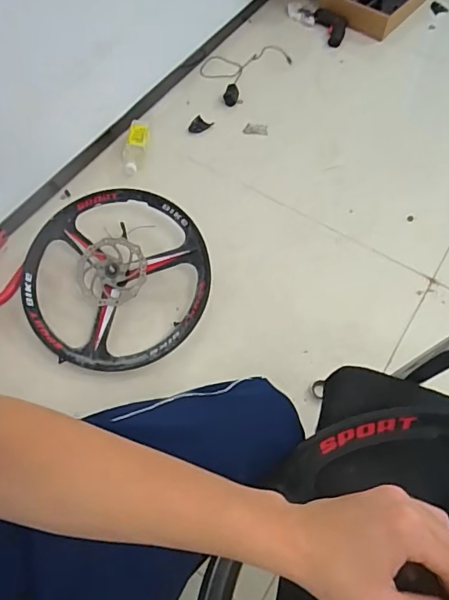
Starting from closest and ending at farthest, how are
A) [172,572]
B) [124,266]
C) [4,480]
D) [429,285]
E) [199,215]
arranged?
[4,480], [172,572], [124,266], [429,285], [199,215]

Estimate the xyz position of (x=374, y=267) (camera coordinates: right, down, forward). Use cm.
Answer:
(36.0, -7.8, 118.4)

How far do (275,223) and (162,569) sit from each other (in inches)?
36.61

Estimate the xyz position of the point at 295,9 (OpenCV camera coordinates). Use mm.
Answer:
(250, -1016, 1711)

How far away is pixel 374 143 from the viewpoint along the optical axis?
4.448 feet

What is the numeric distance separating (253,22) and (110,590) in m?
1.742

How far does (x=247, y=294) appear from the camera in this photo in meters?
1.181

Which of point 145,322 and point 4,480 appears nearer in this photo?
point 4,480

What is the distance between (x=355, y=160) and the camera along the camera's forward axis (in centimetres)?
132.5

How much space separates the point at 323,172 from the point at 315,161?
41 millimetres

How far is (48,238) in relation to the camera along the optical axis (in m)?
1.105

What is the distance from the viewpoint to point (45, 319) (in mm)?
1117

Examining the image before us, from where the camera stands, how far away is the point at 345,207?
4.133 ft

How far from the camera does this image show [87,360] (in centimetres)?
103.1

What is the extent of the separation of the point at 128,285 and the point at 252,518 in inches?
30.75

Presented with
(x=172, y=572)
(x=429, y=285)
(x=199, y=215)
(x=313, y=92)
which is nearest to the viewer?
(x=172, y=572)

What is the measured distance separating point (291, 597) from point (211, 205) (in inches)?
40.31

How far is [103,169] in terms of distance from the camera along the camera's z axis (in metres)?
1.378

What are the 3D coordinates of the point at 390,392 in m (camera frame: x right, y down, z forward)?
(0.190, 0.105, 0.563)

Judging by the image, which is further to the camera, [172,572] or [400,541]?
[172,572]

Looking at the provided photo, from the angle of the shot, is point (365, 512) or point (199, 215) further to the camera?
point (199, 215)

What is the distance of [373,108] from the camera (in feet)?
4.685

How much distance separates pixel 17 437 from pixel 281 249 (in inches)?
39.13
